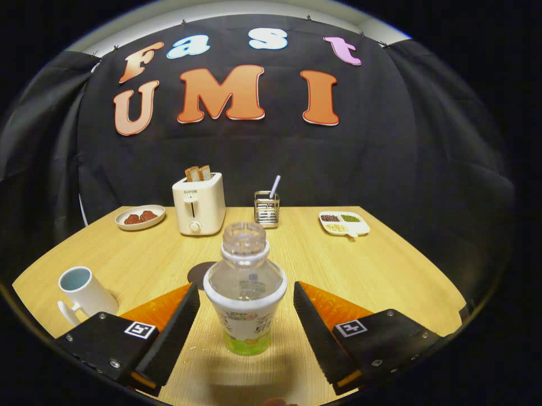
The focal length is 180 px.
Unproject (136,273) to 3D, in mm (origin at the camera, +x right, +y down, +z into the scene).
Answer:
(-277, 170, 284)

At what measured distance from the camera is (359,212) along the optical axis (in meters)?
0.669

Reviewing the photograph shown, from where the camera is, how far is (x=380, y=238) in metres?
0.476

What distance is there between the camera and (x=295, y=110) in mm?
617

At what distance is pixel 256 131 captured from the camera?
635 mm

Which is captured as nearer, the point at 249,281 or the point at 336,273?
the point at 249,281

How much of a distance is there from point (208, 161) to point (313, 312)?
68.9cm

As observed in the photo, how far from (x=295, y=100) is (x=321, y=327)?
0.750 m

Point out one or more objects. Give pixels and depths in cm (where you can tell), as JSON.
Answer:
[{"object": "bottle", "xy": [245, 287], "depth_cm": 10.7}, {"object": "toaster", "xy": [198, 204], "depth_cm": 43.7}, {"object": "wooden table", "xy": [389, 265], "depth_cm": 34.8}, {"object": "white cup", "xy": [84, 290]}, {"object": "dark coaster", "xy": [199, 273], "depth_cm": 31.9}]

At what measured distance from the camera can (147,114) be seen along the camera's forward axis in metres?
0.589

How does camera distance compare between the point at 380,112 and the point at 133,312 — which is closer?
the point at 133,312

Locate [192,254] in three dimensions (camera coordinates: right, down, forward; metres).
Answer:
(-0.177, 0.136, 0.381)

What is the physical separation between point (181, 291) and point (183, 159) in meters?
0.682

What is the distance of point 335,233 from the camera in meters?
0.489

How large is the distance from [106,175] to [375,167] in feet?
4.313

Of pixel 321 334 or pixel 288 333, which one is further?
pixel 288 333

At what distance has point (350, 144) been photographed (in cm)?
66.7

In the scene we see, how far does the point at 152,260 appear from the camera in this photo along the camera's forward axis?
341mm
